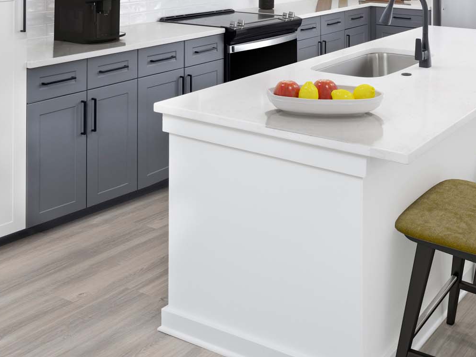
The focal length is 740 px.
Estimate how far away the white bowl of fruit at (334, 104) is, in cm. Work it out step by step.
Edges: (268, 93), (381, 100)
Physical size: about 37.9 cm
Size in the image = sqrt((381 - 268)^2 + (100 - 93)^2) = 113 px
Depth = focal length * physical size / size in the image = 740 * 37.9 / 113 = 248.2 cm
